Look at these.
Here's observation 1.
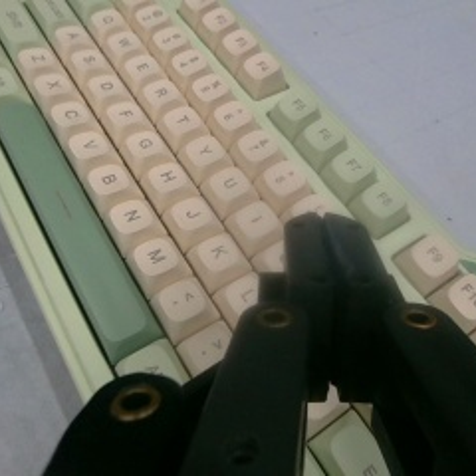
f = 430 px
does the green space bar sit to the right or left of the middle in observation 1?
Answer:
left
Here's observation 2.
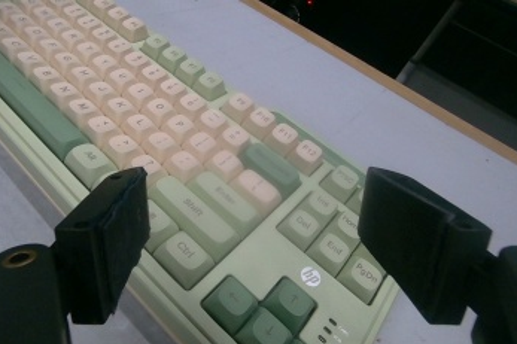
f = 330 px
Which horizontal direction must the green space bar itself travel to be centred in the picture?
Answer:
right
